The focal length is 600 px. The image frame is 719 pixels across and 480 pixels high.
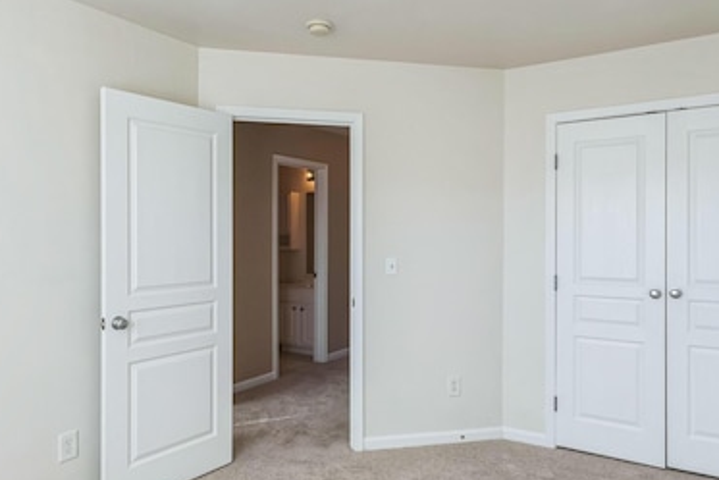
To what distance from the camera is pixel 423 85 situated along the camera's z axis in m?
3.68

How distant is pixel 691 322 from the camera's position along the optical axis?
322 cm

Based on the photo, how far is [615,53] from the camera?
11.2 ft

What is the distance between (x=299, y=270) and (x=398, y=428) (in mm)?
3374

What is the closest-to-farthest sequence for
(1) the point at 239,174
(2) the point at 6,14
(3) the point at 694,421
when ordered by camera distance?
(2) the point at 6,14 < (3) the point at 694,421 < (1) the point at 239,174

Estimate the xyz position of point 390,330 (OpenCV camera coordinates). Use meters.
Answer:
(0.19, 0.56, 3.68)

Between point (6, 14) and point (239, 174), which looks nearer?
point (6, 14)

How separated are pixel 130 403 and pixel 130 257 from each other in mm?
700

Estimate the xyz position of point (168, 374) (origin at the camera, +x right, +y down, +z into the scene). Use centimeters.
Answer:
(-97, 68, 307)

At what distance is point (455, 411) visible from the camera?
377cm

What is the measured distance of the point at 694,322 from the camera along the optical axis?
321 centimetres

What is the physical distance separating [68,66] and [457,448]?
9.75 feet

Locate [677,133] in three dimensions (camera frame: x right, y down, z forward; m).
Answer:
(1.75, -0.59, 3.22)

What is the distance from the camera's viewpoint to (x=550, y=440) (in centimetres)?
365

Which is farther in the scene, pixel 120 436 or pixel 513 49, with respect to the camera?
pixel 513 49

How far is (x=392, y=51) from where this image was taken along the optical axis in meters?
3.42

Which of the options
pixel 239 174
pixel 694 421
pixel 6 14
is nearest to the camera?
pixel 6 14

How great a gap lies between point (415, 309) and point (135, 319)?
1643mm

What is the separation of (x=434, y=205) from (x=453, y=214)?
5.5 inches

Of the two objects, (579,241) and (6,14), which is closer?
(6,14)

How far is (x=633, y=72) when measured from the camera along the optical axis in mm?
3355

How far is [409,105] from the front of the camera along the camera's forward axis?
367 centimetres

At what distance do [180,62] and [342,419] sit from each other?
8.40 ft
